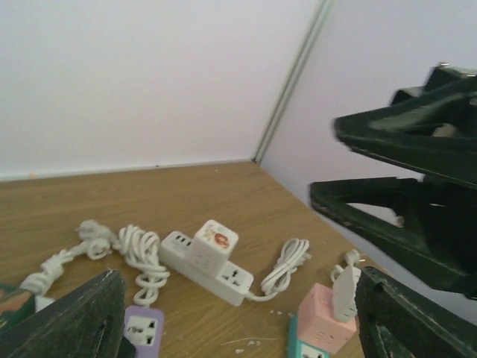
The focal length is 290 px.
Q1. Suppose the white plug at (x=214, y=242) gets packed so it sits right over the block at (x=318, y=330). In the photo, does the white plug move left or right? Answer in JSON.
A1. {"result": "right"}

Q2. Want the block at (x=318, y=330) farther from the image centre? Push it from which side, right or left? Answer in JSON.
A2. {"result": "left"}

